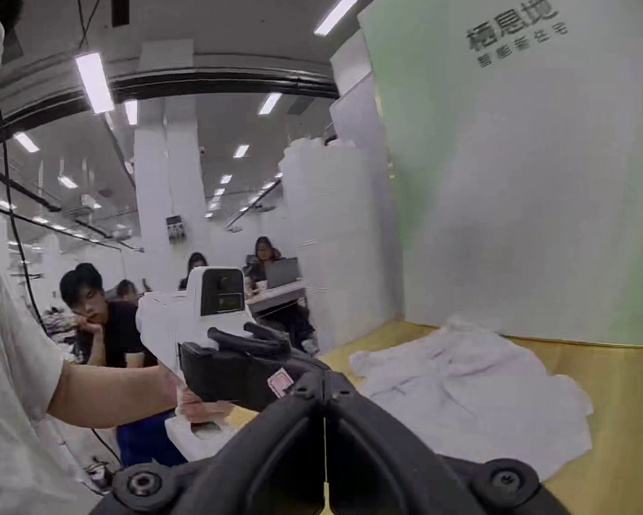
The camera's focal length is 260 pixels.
lens-to-surface at (127,133) distance: 3523 mm
nearer of the surface at (423,135) and the surface at (530,210): the surface at (530,210)
the surface at (246,316) camera depth: 200 mm
nearest pick (the surface at (372,220), the surface at (139,159)): the surface at (372,220)
the surface at (392,267) depth from viewpoint: 918 mm
the surface at (372,220) to the surface at (392,267) dist: 183 mm
point-to-point distance the surface at (246,316)–the surface at (127,133): 5315 mm
